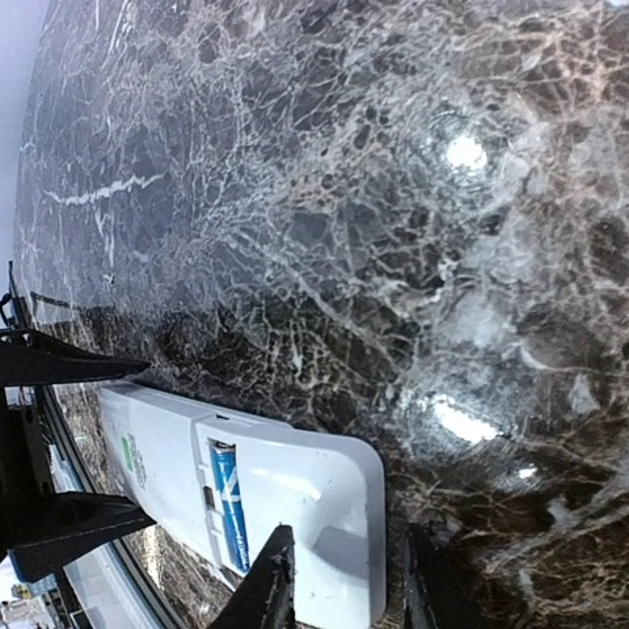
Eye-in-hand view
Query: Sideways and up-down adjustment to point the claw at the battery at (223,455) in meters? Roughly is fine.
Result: The end effector points straight at the battery after shifting 0.03 m to the left and 0.00 m up.
